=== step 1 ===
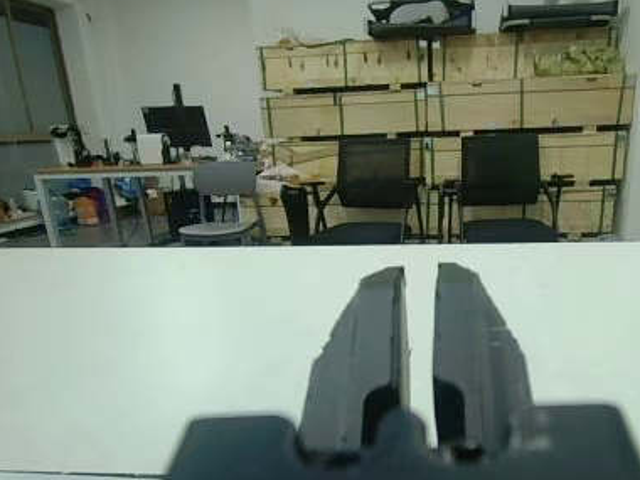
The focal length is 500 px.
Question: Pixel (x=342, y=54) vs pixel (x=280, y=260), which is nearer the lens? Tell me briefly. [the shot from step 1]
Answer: Should be pixel (x=280, y=260).

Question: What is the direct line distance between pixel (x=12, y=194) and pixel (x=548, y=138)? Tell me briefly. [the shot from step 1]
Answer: About 4.48 meters.

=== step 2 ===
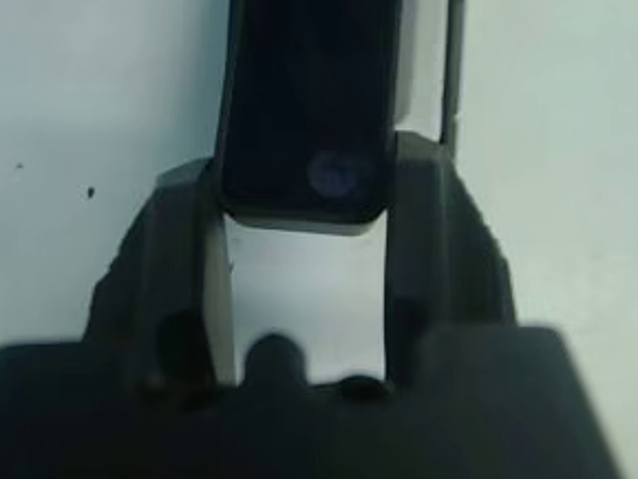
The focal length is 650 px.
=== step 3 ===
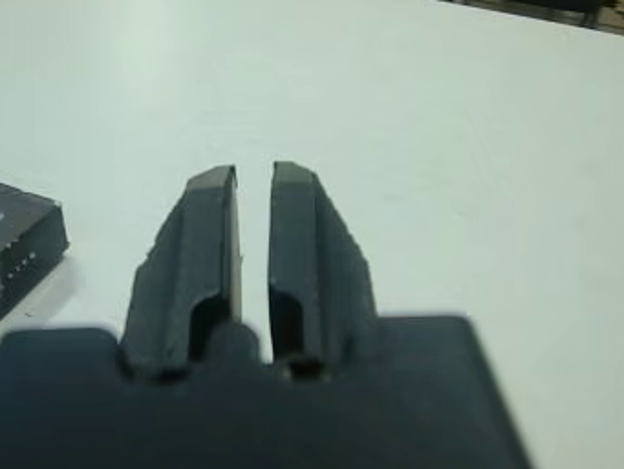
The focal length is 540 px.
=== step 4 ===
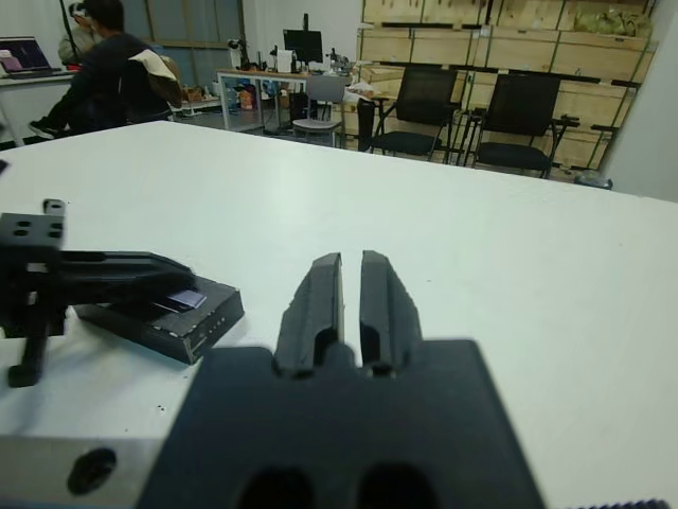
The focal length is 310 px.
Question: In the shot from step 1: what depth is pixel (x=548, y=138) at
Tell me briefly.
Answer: It's roughly 2.62 meters from the lens.

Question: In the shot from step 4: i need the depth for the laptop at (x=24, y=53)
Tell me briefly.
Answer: I'd estimate 1.87 meters.

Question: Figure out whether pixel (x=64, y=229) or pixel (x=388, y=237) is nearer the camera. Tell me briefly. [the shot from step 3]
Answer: Looks like pixel (x=64, y=229).

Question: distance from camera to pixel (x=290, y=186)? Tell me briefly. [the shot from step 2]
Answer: Around 0.11 meters.

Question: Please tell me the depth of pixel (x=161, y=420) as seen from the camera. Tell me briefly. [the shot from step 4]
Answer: It's 0.17 meters away.

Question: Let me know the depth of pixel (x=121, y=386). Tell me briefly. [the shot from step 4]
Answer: 0.19 meters, roughly.

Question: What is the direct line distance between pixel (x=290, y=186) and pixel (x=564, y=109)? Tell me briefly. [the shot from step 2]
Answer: Roughly 0.09 meters in a straight line.

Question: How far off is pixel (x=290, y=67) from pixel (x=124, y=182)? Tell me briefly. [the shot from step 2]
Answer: About 0.06 meters.

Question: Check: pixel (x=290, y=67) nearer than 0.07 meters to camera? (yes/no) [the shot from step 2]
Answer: no

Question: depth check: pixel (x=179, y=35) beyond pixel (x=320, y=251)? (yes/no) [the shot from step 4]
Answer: yes

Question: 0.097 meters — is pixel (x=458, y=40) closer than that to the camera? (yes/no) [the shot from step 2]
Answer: no

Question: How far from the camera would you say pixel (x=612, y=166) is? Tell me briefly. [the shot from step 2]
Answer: About 0.17 meters from the camera.

